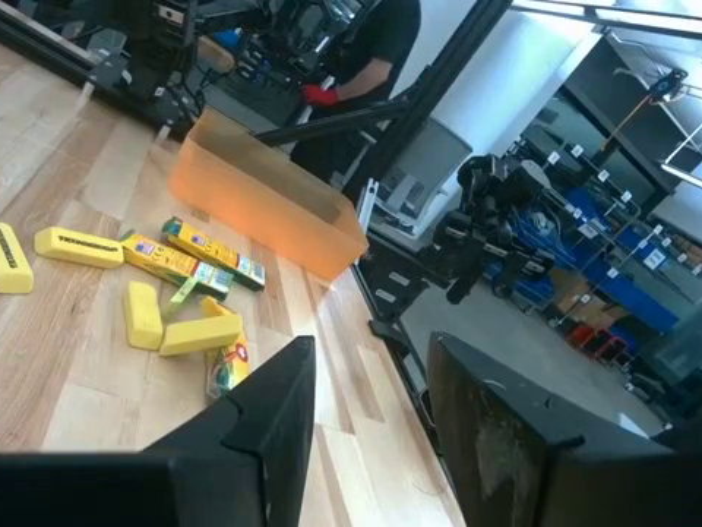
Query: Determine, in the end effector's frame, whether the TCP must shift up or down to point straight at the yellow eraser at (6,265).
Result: down
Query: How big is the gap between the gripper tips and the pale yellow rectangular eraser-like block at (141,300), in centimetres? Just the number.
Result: 29
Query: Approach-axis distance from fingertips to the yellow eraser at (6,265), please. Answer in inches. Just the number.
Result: 7
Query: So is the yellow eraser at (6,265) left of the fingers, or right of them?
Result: left
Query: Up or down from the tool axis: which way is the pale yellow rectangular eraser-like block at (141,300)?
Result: down
